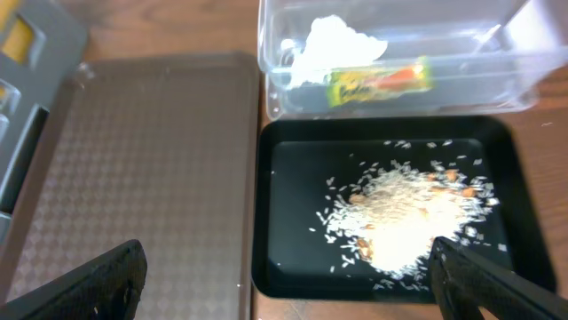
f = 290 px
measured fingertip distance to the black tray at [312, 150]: 26.8 centimeters
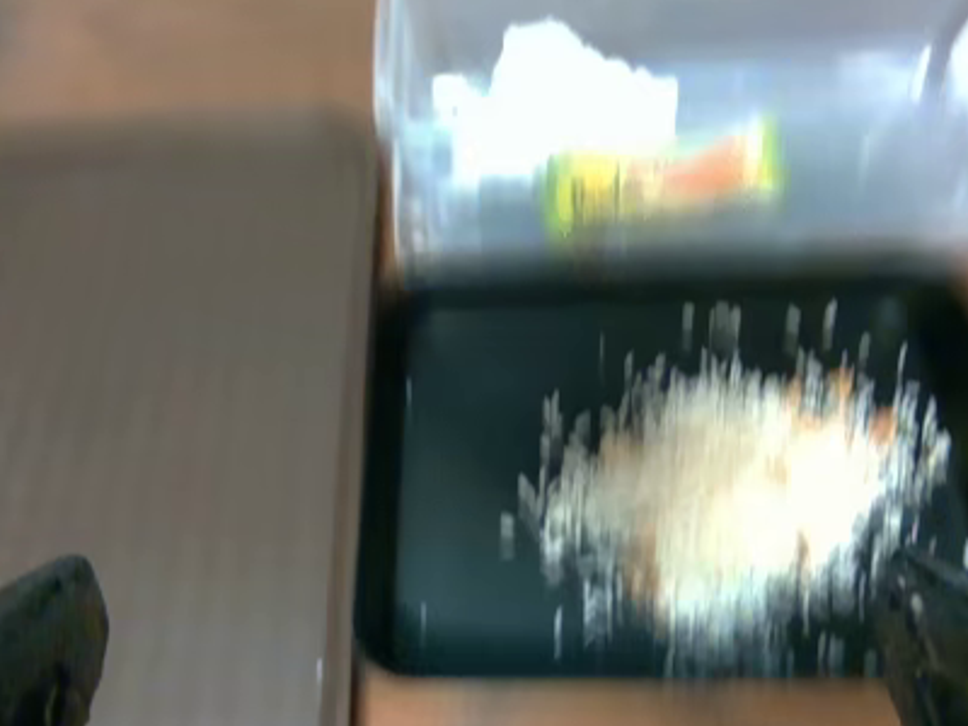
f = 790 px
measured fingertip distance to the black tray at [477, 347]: 29.9 centimeters
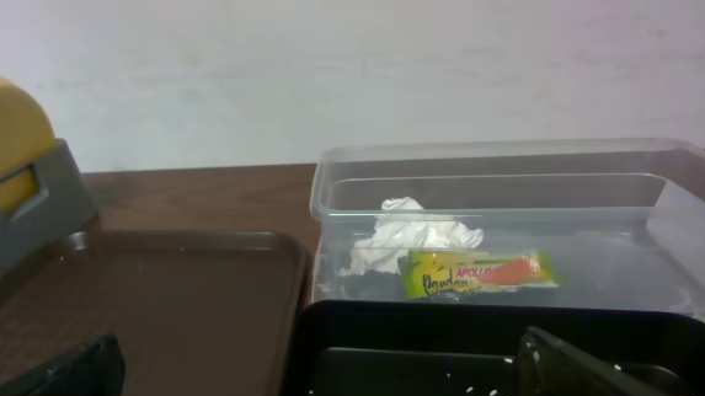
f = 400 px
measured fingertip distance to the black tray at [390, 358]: 22.1 centimeters
